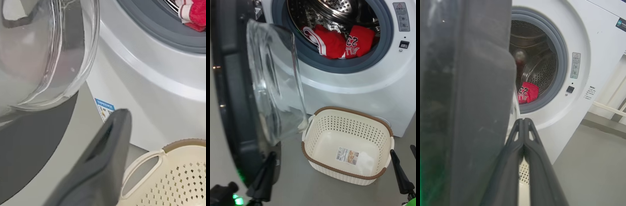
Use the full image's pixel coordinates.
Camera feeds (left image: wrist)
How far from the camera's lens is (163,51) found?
53.9 centimetres

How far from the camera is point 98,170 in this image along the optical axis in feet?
0.28

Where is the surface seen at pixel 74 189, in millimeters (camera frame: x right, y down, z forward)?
(-7, 21, 83)

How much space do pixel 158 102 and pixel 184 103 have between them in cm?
6.8

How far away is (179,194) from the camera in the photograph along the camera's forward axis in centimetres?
60.8

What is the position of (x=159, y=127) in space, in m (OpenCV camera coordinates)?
(0.112, 0.052, 0.651)

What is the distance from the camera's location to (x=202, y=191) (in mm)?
604

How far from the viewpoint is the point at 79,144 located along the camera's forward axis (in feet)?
2.84

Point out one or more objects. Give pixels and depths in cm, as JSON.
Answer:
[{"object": "basket", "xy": [184, 197], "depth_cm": 61.2}]

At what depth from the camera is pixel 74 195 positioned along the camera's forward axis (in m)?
0.08

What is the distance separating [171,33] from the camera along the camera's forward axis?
50.5 centimetres

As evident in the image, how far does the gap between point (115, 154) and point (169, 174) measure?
514 millimetres

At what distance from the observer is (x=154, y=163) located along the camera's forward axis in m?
0.57
